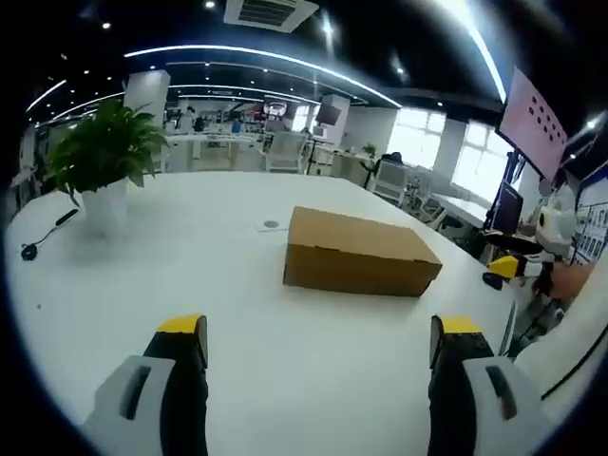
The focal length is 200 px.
(1) What is the depth value of pixel (210, 84)? A rough figure will do.
Solution: 4.07 meters
(2) What is the depth value of pixel (409, 332)? A rough figure will do.
Solution: 0.29 meters
(3) What is the depth value of pixel (233, 284)? A rough figure will do.
Solution: 0.31 meters
(4) What is the depth value of pixel (389, 355)? A rough figure will do.
Solution: 0.25 meters
(5) What is the depth value of pixel (321, 75)? A rough figure will do.
Solution: 4.07 meters
(6) What is the depth value of pixel (447, 111)? A rough figure will do.
Solution: 3.38 meters
